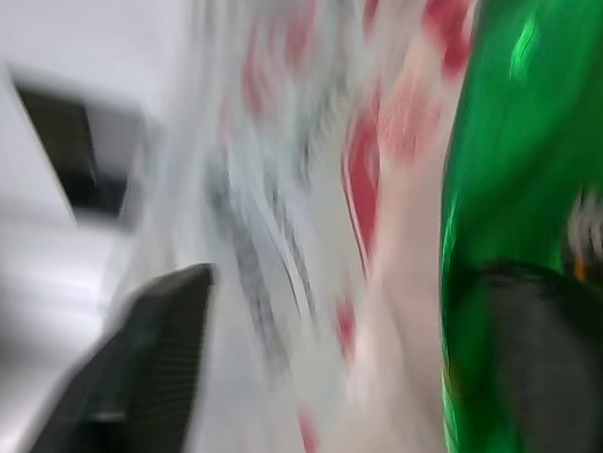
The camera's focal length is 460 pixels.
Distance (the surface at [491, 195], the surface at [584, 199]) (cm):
1.9
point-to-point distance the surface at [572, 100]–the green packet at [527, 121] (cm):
0.9
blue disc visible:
False.
